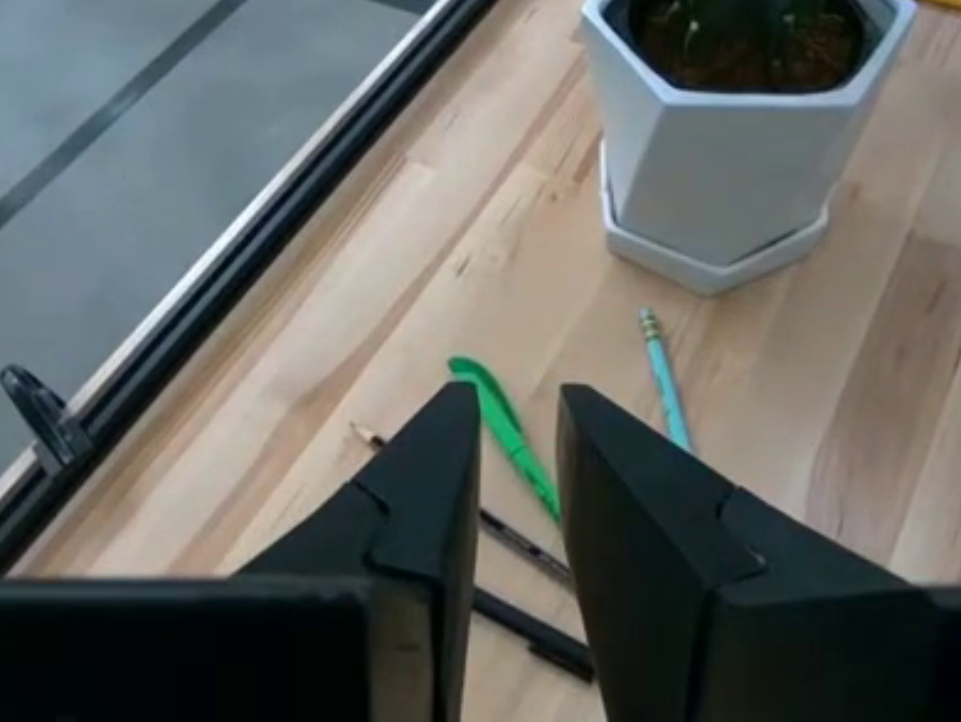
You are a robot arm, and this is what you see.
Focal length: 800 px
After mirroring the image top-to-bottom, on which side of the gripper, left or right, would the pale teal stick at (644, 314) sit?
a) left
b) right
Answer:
b
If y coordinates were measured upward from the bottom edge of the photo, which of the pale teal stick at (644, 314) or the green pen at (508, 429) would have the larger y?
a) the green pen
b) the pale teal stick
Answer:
b
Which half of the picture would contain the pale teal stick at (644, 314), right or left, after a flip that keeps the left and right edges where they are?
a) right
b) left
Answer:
a
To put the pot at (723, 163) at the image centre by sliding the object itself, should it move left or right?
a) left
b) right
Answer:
a
